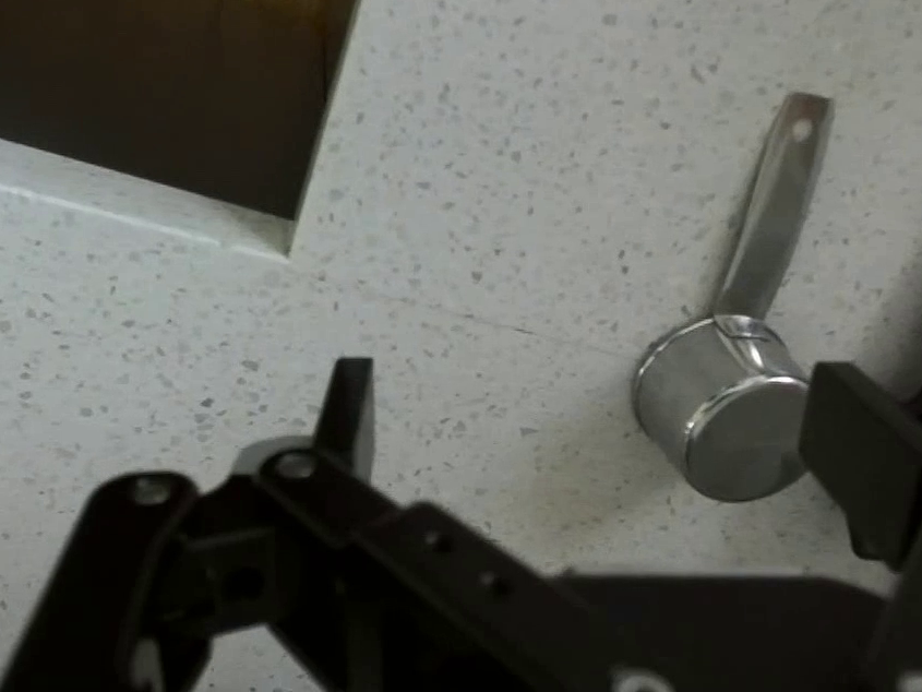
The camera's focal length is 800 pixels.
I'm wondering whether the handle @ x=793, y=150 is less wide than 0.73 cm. no
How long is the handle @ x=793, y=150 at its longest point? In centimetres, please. close to 6.8 cm
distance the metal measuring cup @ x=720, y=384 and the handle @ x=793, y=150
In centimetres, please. ~7.2 cm
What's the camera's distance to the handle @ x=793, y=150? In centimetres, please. The depth is 23.3 cm.
